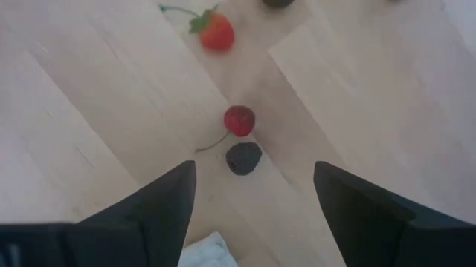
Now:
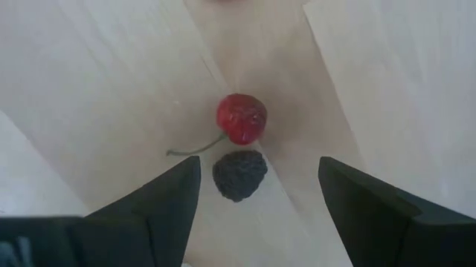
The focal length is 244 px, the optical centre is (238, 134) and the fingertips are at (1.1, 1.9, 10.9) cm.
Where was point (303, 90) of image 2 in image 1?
[279, 101]
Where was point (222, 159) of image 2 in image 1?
[230, 149]
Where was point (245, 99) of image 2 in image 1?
[239, 108]
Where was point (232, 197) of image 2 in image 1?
[239, 174]
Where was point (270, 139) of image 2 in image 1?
[261, 134]
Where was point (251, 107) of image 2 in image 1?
[244, 112]
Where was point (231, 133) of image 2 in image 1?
[233, 130]
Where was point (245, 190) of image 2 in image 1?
[248, 168]
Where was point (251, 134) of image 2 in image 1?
[247, 129]
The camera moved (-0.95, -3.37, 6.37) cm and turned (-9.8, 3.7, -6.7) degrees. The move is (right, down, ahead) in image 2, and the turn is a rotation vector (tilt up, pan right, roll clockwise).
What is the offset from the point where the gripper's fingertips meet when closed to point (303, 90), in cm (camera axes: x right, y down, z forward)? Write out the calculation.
In image 1: (279, 101)
Lens distortion: small
Corrected for the turn = (279, 101) rotated by (9.8, -3.7, 6.7) degrees = (270, 62)
Shift in x = 270 - 303 = -33 px
Pixels from centre = 270 - 238 = 32 px
Depth = (focal length * move right - pixels from centre * move ahead) / shift = (244 * (-0.95) - 32 * 6.37) / (-33) = (-231.8 - 203.84) / (-33) = -435.64 / (-33) = 13.2 cm
Right of the camera = (x - centre x) * depth / focal length = (303 - 238) * 13.2 / 244 = 3.5 cm
Down from the camera = (y - centre y) * depth / focal length = (90 - 134) * 13.2 / 244 = -2.4 cm
Offset = (right, down, depth) - fingertips = (3.5, -2.4, 13.2) - (1.1, 1.9, 10.9) = (2.4, -4.3, 2.3) cm
Would the fingertips close on that exact spot? no
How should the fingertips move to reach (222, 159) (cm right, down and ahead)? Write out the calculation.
In image 1: (230, 149)
Lens distortion: small
Corrected for the turn = (230, 149) rotated by (9.8, -3.7, 6.7) degrees = (215, 105)
Shift in y = 105 - 159 = -54 px
Pixels from centre = 105 - 134 = -29 px
Depth = (focal length * move down - pixels from centre * move ahead) / shift = (244 * (-3.37) - (-29) * 6.37) / (-54) = (-822.28 - (-184.73)) / (-54) = -637.55 / (-54) = 11.8 cm
Right of the camera = (x - centre x) * depth / focal length = (222 - 238) * 11.8 / 244 = -0.8 cm
Down from the camera = (y - centre y) * depth / focal length = (159 - 134) * 11.8 / 244 = 1.2 cm
Offset = (right, down, depth) - fingertips = (-0.8, 1.2, 11.8) - (1.1, 1.9, 10.9) = (-1.9, -0.7, 0.9) cm
Would the fingertips close on that exact spot? maybe
